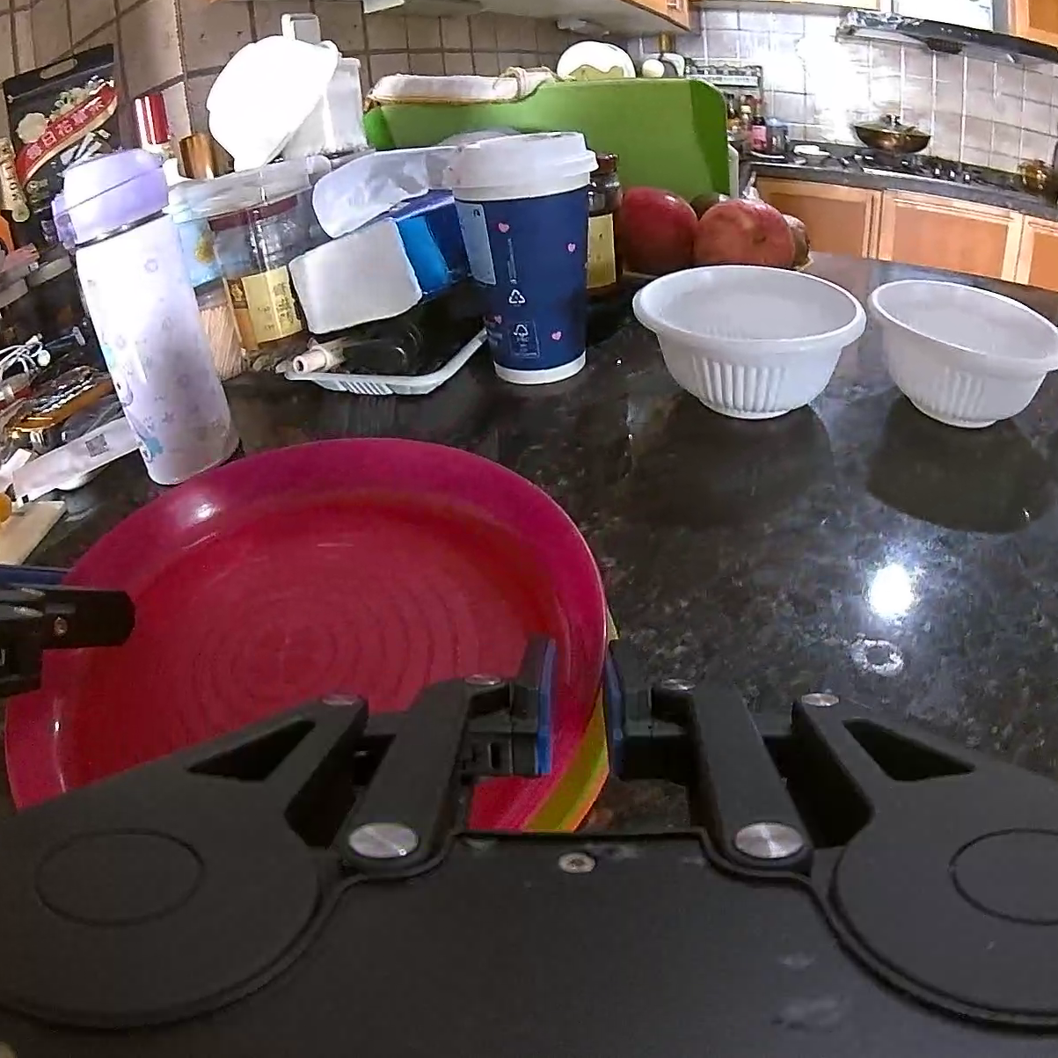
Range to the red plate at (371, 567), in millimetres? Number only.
193
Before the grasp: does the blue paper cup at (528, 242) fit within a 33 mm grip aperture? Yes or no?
no
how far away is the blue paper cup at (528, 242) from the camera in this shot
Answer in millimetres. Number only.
348
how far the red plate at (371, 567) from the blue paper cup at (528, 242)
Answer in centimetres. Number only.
22.7
